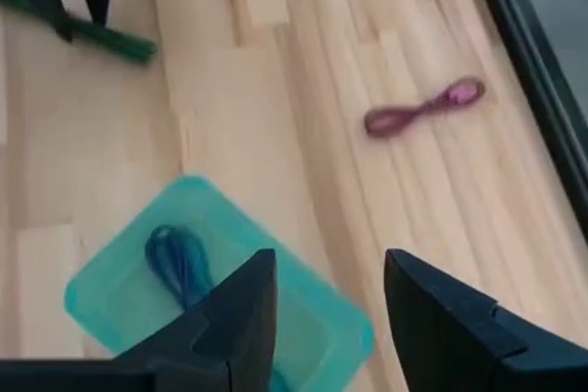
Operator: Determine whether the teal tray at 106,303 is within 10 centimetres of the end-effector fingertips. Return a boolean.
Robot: False
